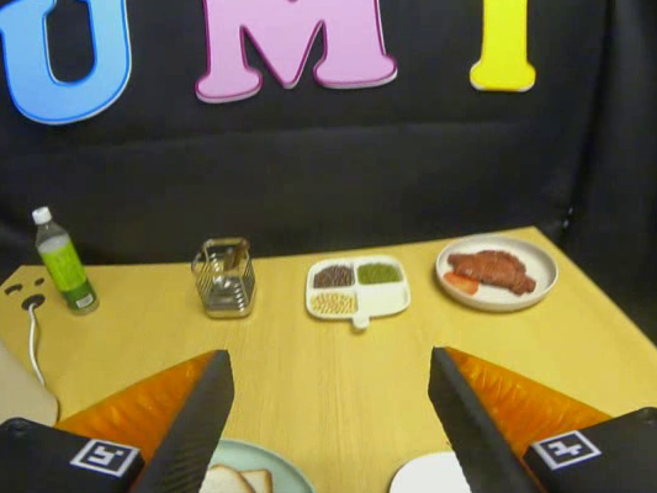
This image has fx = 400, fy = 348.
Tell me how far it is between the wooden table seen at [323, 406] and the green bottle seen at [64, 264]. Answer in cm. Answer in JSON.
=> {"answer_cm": 47.9}
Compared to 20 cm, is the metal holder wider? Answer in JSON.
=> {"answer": false}
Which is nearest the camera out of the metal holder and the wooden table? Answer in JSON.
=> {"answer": "wooden table"}
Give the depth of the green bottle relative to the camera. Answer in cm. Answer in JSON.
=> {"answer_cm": 55.5}
